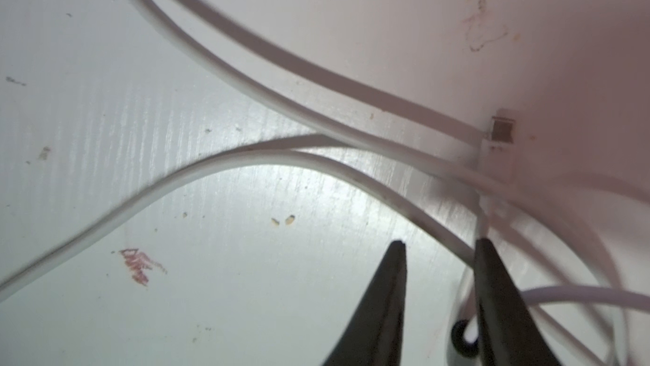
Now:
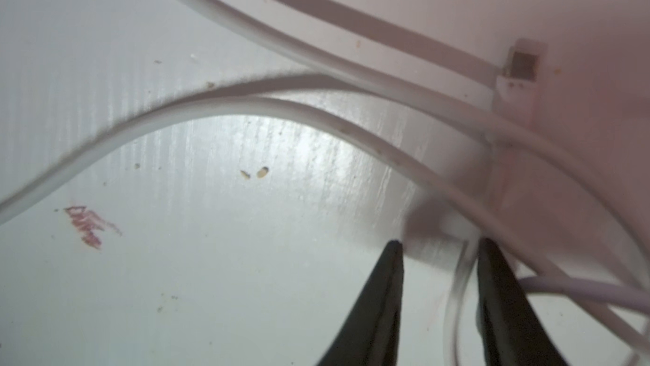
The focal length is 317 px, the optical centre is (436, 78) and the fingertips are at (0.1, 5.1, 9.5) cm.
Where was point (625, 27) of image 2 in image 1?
[584, 102]
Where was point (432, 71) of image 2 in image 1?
[431, 137]
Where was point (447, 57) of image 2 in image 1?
[443, 124]
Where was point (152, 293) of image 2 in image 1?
[188, 325]
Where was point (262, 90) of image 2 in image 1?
[291, 146]
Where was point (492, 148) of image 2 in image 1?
[480, 203]
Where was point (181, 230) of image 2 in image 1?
[218, 269]
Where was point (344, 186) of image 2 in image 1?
[357, 231]
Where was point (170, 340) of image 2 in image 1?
out of view
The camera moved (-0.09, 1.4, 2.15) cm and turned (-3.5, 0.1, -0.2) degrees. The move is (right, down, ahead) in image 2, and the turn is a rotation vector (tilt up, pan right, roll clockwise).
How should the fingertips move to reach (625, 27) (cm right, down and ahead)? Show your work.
Same point in image 1: (584, 102)
Lens distortion: small, but non-square pixels can throw off triangulation
Depth ≈ 8.4 cm
Right of the camera ≈ 5.0 cm
Down from the camera ≈ -1.2 cm
From the fingertips = (right, down, depth) - fingertips = (5.0, -1.2, 8.4) - (0.1, 5.1, 9.5) = (4.9, -6.3, -1.1) cm
Between the fingers? no
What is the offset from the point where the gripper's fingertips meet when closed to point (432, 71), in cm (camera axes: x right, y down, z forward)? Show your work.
Same point in image 1: (431, 137)
Lens distortion: small, but non-square pixels can throw off triangulation
Depth ≈ 8.8 cm
Right of the camera = (x - centre x) * depth / focal length = (432 - 436) * 8.8 / 317 = -0.1 cm
Down from the camera = (y - centre y) * depth / focal length = (71 - 78) * 8.8 / 317 = -0.2 cm
From the fingertips = (right, down, depth) - fingertips = (-0.1, -0.2, 8.8) - (0.1, 5.1, 9.5) = (-0.2, -5.3, -0.7) cm
Between the fingers? no
